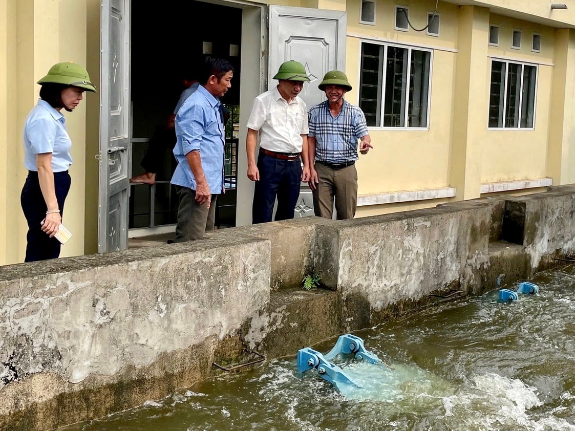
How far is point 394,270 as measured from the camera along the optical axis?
6.33m

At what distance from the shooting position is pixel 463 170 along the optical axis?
33.3ft

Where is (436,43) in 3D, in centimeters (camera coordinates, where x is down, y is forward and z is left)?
(-241, 977, -208)

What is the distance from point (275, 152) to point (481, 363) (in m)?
2.58

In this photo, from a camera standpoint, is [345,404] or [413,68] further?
[413,68]

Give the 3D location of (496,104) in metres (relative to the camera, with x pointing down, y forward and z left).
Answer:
(-1.75, 11.00, -3.29)

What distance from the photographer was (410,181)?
9707 mm

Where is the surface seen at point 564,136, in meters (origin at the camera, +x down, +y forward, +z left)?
(-1.37, 12.12, -4.83)

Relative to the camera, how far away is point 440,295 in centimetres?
697

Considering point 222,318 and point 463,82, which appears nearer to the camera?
point 222,318

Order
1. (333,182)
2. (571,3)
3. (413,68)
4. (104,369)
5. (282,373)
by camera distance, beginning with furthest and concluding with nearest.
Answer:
(571,3)
(413,68)
(333,182)
(282,373)
(104,369)

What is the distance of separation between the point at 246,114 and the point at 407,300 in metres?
2.75

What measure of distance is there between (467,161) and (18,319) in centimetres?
755

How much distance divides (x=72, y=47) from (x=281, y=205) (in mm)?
2310

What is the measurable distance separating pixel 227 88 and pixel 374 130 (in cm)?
357

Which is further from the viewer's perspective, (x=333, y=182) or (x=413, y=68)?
(x=413, y=68)

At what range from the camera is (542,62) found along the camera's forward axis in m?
11.8

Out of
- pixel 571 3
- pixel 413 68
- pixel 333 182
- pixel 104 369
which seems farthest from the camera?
pixel 571 3

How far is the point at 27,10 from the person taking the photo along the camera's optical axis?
5.54 m

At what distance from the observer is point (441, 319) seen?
21.9 ft

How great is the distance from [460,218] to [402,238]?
967 millimetres

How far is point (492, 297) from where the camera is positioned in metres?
7.52

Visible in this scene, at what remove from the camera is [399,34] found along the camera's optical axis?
30.0ft
